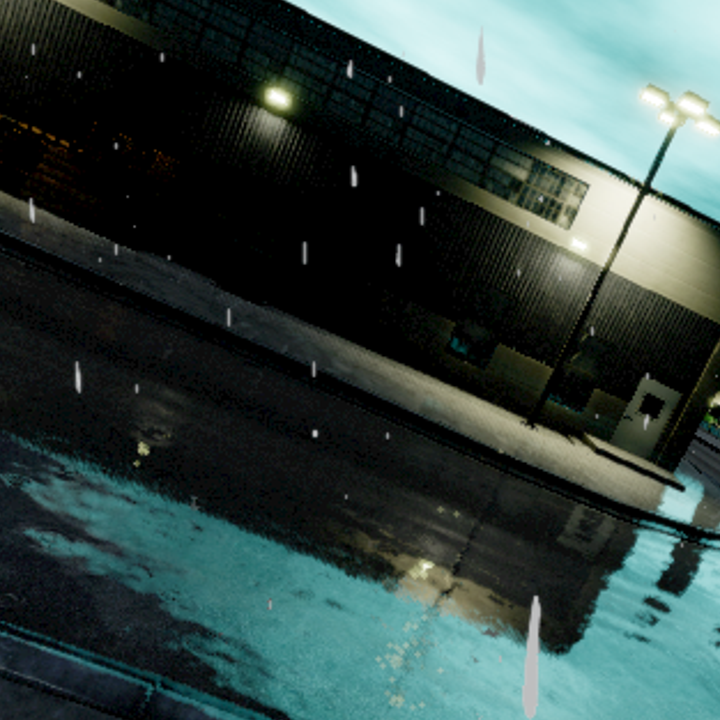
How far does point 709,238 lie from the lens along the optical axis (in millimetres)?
22346

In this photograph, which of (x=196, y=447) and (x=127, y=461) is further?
(x=196, y=447)

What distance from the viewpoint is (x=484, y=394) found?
77.5 ft

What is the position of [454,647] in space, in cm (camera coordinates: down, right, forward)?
(274, 90, 666)

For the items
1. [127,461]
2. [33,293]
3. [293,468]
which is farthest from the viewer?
[33,293]

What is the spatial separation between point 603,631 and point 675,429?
16.2 metres

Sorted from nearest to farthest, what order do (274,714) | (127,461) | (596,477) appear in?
(274,714) → (127,461) → (596,477)

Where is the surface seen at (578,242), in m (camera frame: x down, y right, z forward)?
(-3.56, 6.84, 22.62)

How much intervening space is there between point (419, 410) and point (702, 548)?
24.4 ft

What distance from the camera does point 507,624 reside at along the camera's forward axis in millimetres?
7620

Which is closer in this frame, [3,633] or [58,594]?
[3,633]

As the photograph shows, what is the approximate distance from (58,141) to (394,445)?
1479 cm

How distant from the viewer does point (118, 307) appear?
49.1ft

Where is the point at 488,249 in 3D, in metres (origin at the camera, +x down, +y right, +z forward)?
(-3.34, 4.12, 23.13)

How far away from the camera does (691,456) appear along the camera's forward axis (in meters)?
38.2

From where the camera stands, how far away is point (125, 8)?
932 inches

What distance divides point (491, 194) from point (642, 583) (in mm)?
14530

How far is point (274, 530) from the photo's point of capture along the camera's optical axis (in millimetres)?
7691

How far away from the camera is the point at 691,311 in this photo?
74.3ft

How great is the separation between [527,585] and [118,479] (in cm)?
504

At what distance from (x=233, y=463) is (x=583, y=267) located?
16.7 meters

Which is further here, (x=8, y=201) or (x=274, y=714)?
(x=8, y=201)

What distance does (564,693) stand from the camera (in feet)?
21.6
